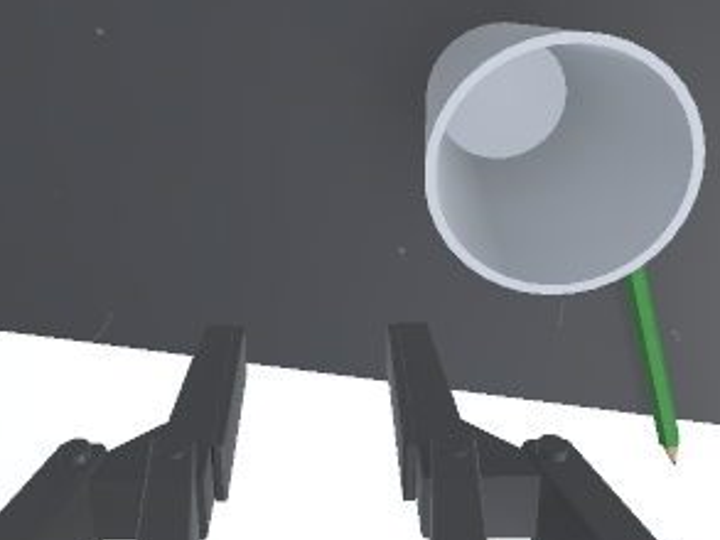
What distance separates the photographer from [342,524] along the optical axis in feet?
1.262

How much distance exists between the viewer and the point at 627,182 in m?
0.256

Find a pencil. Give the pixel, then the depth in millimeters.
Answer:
(652, 362), 344 millimeters

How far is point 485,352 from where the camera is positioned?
0.348 meters

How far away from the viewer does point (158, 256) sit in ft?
1.057

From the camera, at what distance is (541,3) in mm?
286

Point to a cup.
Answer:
(559, 155)
